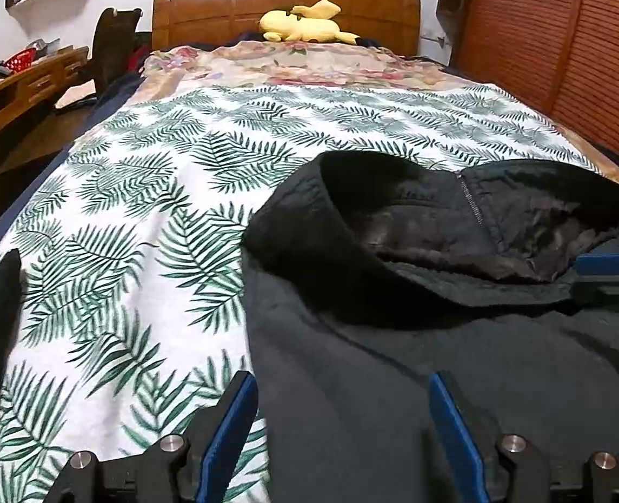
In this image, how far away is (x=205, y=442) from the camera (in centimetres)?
7.3

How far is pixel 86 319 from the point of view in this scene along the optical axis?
0.783ft

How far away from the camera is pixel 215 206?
1.195 feet

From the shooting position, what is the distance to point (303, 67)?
3.737ft

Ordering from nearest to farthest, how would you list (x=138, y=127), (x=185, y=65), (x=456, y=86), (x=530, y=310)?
(x=530, y=310) < (x=138, y=127) < (x=456, y=86) < (x=185, y=65)

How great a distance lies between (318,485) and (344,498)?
0.014 metres

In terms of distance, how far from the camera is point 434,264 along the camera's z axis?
22.7 centimetres

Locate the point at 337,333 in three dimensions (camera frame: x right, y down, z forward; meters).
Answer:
(0.017, 0.049, 0.196)

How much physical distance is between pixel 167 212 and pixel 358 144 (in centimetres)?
32.5

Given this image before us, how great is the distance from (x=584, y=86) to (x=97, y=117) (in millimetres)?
1503

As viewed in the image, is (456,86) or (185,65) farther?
(185,65)

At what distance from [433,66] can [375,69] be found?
1.163 ft

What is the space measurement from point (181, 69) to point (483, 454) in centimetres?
137.8

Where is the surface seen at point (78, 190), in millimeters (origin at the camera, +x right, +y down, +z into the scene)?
(-353, -105, 415)

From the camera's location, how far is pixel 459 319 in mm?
202

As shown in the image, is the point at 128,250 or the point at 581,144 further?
the point at 581,144

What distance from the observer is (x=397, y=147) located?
1.740 feet

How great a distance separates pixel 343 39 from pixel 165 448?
5.495 ft

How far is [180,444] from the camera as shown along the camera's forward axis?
0.070 m

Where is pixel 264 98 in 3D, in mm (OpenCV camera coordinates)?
(-104, -335, 675)

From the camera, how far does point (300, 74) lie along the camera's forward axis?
39.85 inches

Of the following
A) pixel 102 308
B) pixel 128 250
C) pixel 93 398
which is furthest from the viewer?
pixel 128 250

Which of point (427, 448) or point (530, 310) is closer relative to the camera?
point (427, 448)
